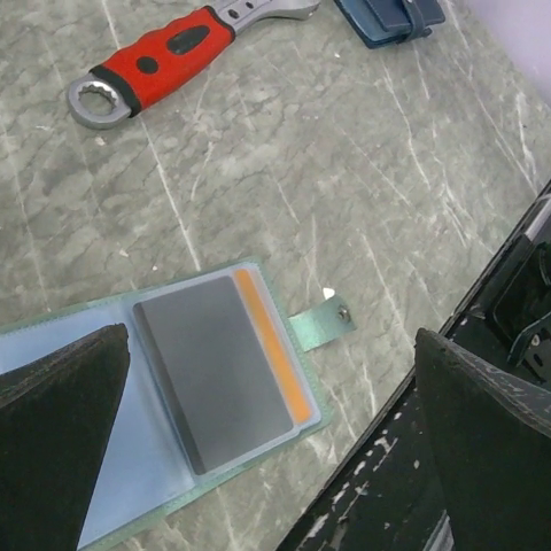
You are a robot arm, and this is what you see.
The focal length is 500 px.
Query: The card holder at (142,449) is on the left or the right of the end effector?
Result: Left, no doubt.
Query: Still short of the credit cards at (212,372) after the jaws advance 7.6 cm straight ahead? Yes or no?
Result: No
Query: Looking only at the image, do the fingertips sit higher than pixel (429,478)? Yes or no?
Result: Yes.
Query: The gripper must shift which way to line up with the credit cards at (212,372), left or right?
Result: Left.
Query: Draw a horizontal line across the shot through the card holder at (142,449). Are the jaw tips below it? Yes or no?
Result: No.
